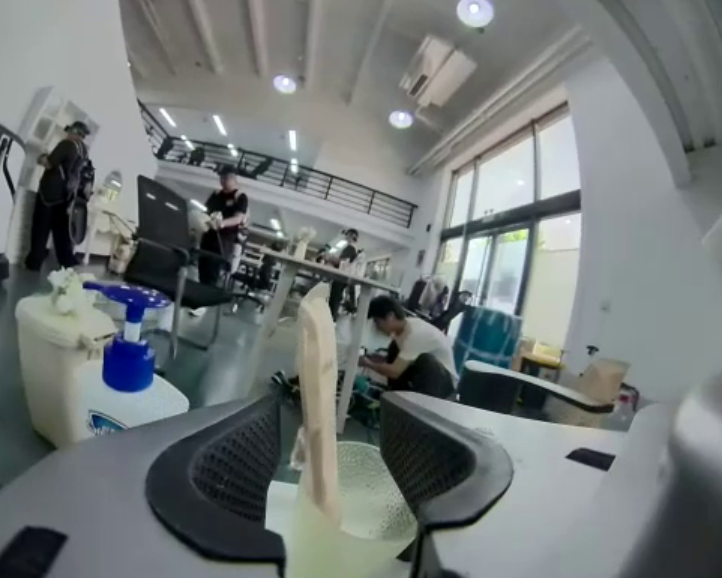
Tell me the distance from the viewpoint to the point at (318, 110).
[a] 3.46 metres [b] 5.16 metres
[b]
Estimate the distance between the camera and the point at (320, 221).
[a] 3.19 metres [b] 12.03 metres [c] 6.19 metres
[c]
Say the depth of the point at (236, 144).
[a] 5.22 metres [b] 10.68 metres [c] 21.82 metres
[a]
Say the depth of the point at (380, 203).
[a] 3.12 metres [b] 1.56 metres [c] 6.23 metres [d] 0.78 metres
[c]
